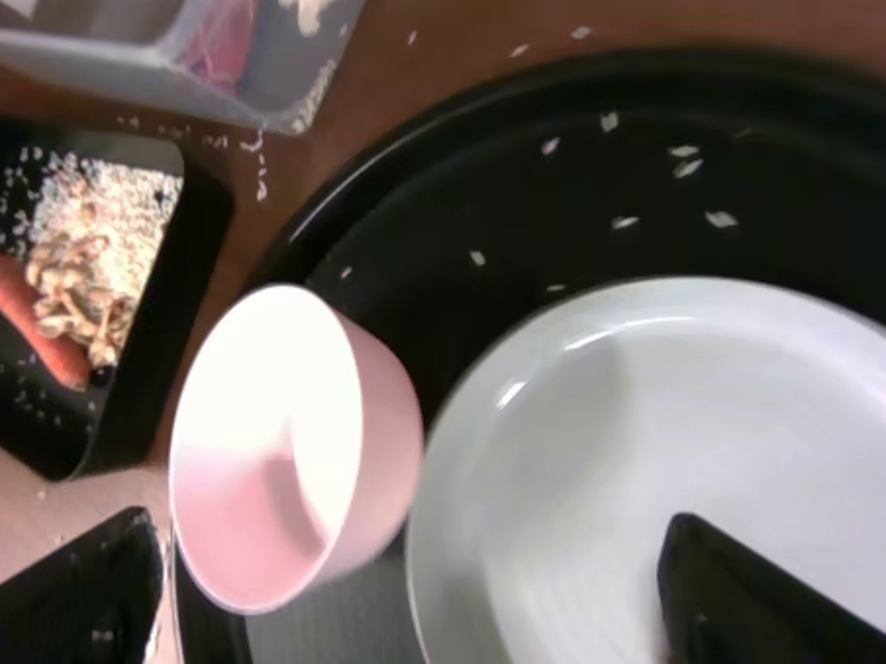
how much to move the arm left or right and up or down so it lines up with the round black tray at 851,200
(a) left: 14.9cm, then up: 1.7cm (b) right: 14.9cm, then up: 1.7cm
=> (b)
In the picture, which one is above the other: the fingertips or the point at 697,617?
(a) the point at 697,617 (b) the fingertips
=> (b)
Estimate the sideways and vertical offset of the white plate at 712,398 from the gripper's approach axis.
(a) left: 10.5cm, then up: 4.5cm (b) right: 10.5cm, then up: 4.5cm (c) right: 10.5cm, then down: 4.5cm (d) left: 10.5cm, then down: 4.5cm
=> (c)
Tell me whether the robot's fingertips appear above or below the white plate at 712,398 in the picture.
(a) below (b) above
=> (a)
